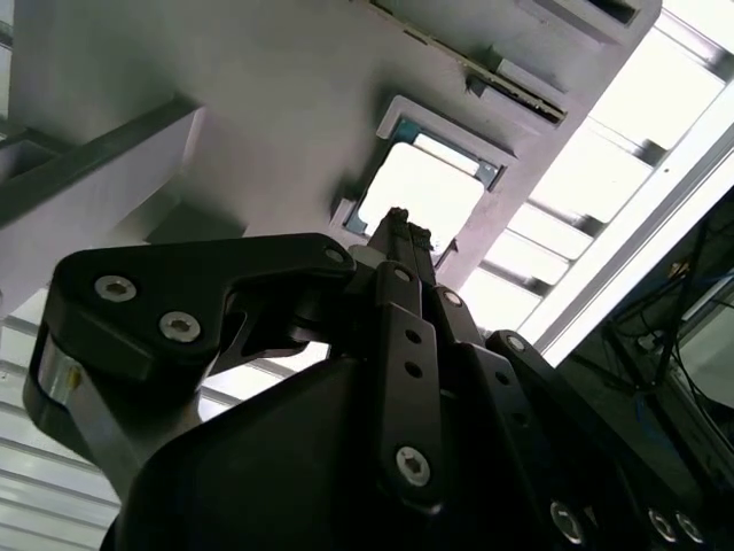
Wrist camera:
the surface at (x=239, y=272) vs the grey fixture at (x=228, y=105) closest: the surface at (x=239, y=272)
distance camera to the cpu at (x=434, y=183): 0.186 metres
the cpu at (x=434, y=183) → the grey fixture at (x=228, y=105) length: 0.091 metres
